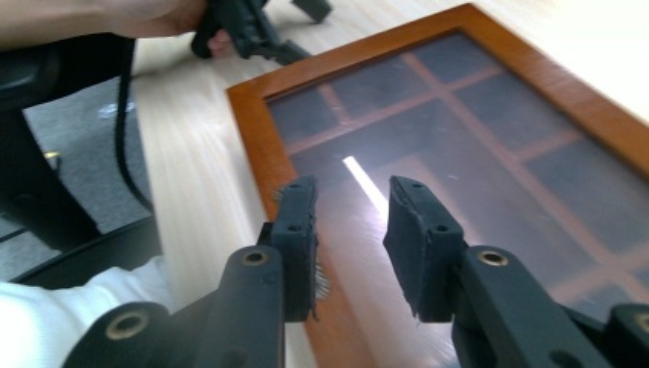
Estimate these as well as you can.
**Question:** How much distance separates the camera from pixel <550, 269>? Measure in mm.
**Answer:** Pixel <550, 269> sits about 148 mm away.

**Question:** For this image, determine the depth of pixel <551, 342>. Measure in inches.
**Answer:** It's about 1.9 in away.

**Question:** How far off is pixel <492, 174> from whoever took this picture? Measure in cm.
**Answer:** Around 18.2 cm.

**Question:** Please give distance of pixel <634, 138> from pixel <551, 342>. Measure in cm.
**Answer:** Approximately 18.1 cm.

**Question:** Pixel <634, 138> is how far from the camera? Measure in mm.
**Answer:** Roughly 170 mm from the viewpoint.

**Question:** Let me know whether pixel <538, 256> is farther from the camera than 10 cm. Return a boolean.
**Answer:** true

